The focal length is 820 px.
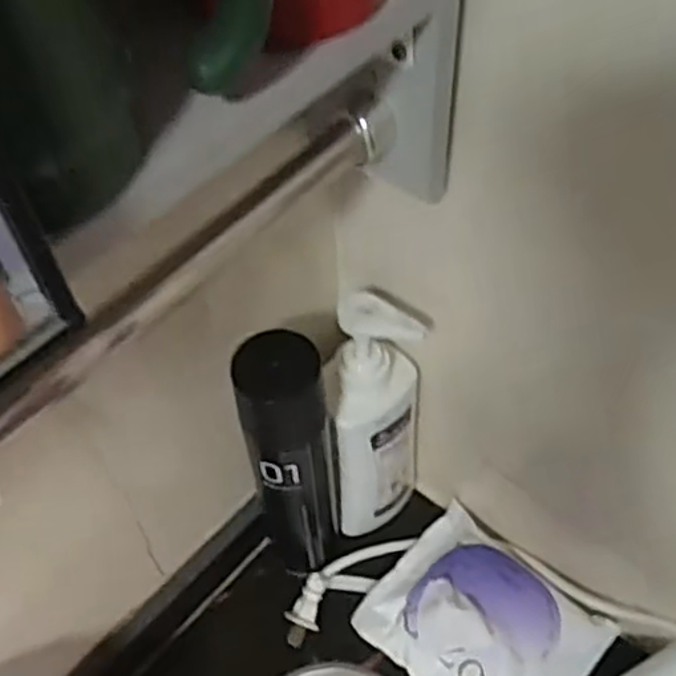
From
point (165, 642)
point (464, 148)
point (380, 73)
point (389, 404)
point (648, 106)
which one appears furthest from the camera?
point (165, 642)

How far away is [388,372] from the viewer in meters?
0.53

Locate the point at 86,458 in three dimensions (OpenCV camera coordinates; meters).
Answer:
(-0.169, 0.081, 0.544)

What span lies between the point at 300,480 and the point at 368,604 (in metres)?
0.14

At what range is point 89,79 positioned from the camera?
0.22 m

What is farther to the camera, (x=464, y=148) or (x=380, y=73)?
(x=464, y=148)

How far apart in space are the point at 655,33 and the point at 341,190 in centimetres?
21.1

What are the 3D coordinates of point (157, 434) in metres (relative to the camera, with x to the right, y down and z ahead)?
(-0.124, 0.067, 0.557)

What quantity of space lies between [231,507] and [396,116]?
321 millimetres

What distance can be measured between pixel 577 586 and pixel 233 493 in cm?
25.9

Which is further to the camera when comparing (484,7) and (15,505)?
(15,505)

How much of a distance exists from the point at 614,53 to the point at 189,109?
6.71 inches

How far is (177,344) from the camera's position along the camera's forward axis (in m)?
0.54

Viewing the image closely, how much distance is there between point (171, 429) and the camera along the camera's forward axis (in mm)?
558

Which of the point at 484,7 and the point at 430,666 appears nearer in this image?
the point at 484,7

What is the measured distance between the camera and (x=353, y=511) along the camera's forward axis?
24.09 inches

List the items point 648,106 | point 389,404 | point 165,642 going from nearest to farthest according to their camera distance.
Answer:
1. point 648,106
2. point 389,404
3. point 165,642

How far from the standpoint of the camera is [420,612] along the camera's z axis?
0.55 meters

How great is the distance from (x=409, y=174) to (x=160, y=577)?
33.8cm

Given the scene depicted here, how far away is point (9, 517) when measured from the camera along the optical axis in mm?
530

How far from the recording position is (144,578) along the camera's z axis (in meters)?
0.56

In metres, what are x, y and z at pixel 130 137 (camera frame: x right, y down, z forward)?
(-0.060, -0.058, 0.239)

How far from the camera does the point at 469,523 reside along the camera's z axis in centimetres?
60.9
